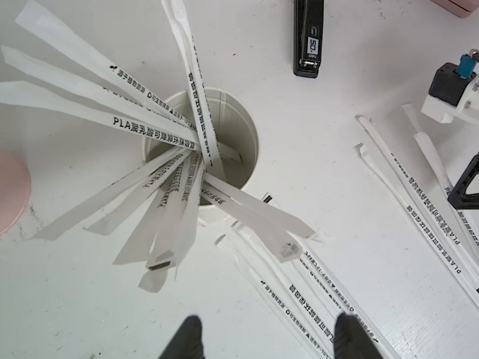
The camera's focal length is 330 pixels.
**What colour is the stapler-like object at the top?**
It is black.

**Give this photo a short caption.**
Wrapped straws in and around a cup

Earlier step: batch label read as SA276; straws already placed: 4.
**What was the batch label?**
SA276

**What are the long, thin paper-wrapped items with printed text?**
They look like wrapped drinking straws marked PLA.

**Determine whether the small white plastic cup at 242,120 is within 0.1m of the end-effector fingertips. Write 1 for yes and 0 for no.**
0

